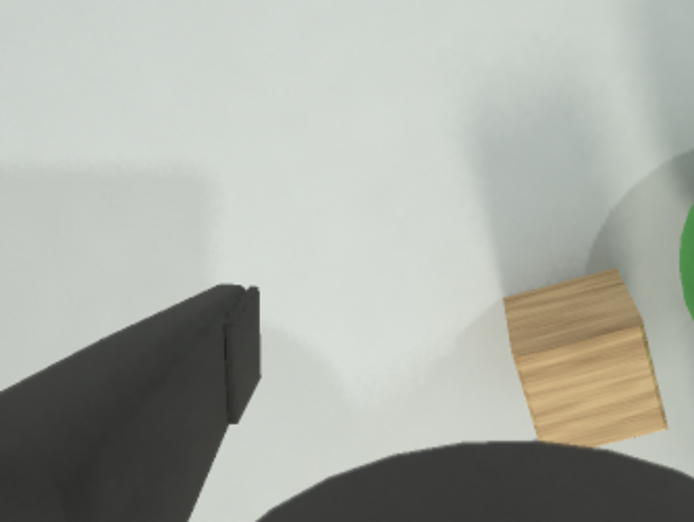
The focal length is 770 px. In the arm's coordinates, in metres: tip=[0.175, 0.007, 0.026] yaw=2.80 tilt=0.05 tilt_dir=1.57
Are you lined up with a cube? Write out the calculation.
Cube: at (584, 362)
Spot straight below the gripper: (473, 237)
Gap right in the picture ≈ 0.024 m
Gap up in the picture ≈ -0.016 m
Picture right, in the arm's axes = (cos(yaw), sin(yaw)) = (cos(2.80), sin(2.80)) = (-0.942, 0.335)
Picture up, in the arm's axes = (-sin(yaw), cos(yaw)) = (-0.335, -0.942)
Move = gap right × picture right + gap up × picture up = 0.024 × (-0.942, 0.335) + (-0.016) × (-0.335, -0.942) = (-0.017, 0.023) m
New position = tip + move = (0.175, 0.007) + (-0.017, 0.023) = (0.158, 0.030) m
Length of the move = √((-0.017)² + 0.023²) = 0.029 m
Lined up (within 0.02 m)? 0.029 ≥ 0.02, so no
